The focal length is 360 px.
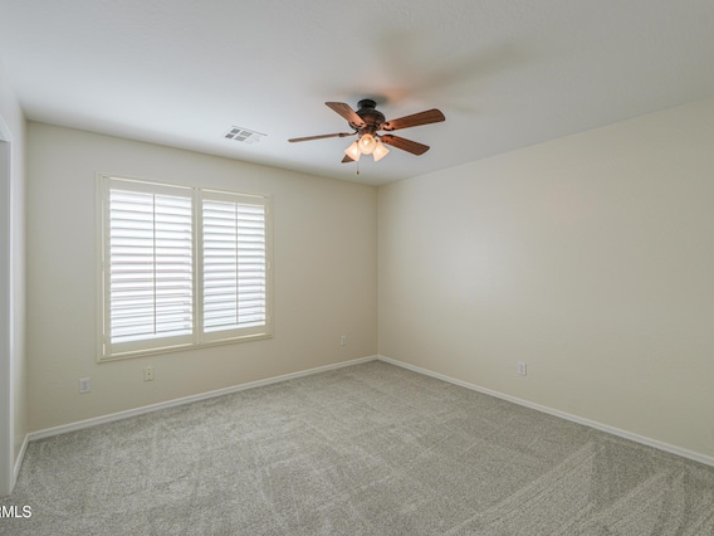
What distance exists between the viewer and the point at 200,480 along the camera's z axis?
7.71 feet

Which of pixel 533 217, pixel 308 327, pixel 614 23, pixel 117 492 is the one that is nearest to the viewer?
pixel 614 23

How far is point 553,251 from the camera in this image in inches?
136

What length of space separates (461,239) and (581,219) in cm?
122

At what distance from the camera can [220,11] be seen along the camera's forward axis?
171cm

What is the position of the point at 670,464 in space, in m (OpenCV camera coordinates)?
(2.18, 1.37, 2.62)

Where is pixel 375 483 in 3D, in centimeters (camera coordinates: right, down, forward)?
(11, 138, 235)

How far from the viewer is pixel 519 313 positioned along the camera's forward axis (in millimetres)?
3697

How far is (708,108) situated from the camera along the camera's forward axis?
2626mm

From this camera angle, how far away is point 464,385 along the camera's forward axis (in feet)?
13.6

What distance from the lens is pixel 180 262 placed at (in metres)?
3.53

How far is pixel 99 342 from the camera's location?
312 cm

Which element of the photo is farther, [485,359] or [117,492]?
[485,359]

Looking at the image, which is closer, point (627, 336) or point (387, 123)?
point (387, 123)

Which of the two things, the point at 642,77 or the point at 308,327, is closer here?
the point at 642,77

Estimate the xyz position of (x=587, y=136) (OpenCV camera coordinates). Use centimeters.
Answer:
(198, -113, 322)

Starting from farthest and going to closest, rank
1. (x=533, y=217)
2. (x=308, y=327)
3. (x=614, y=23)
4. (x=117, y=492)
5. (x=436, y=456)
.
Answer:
(x=308, y=327), (x=533, y=217), (x=436, y=456), (x=117, y=492), (x=614, y=23)

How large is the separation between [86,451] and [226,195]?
254 cm

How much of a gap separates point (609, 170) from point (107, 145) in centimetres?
431

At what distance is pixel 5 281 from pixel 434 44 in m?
2.84

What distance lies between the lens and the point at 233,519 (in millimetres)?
2010

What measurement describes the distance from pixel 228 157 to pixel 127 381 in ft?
7.90

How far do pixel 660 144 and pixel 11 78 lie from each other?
14.8 ft
